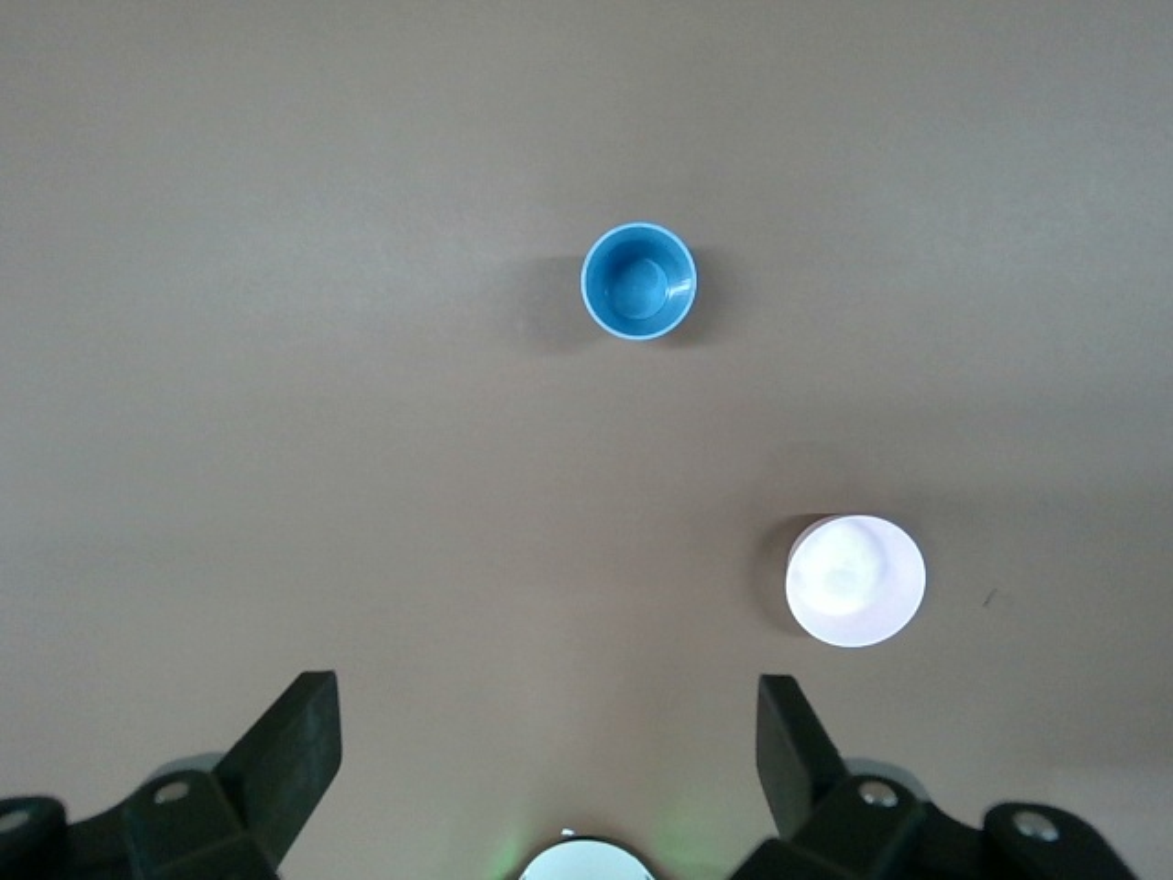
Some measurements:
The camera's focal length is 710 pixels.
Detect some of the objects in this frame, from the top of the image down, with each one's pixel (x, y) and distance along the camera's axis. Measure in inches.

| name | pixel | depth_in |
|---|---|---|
| blue cup | [638, 281] | 23.5 |
| white round object | [853, 580] | 25.2 |

